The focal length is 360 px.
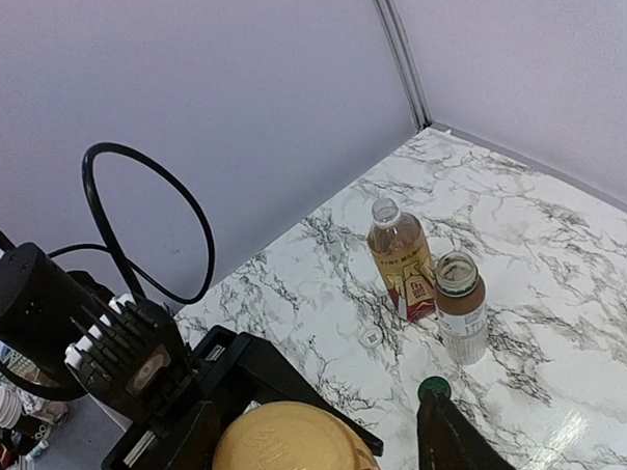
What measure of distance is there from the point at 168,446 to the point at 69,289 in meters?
0.137

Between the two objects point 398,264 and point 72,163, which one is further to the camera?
point 72,163

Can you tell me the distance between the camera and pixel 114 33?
1.473ft

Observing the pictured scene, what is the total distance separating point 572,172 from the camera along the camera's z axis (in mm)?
510

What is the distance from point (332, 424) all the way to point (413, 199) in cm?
58.4

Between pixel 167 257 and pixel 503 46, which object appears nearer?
pixel 503 46

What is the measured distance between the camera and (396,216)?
0.372 metres

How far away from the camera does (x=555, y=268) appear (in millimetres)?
417

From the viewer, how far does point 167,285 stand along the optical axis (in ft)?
2.278

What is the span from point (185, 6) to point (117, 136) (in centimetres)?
24.7

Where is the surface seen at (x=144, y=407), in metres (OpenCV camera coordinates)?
(-0.061, 0.063, 0.111)

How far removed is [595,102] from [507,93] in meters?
0.181

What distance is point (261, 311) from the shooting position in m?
0.595

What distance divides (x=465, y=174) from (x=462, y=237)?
155 millimetres

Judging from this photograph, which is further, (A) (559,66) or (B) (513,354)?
(A) (559,66)

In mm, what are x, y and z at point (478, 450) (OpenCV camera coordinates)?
(37, 48, 65)

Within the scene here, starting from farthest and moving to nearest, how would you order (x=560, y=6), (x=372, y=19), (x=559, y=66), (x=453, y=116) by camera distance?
1. (x=453, y=116)
2. (x=372, y=19)
3. (x=559, y=66)
4. (x=560, y=6)

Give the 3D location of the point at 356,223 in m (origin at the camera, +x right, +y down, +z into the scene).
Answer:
(0.078, -0.021, 0.646)

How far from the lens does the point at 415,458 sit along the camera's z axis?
13.33 inches

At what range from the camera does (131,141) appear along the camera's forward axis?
0.545m

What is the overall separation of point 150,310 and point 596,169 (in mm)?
637

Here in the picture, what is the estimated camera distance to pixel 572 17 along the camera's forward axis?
33.2 cm

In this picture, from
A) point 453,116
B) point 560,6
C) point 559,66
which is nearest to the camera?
point 560,6
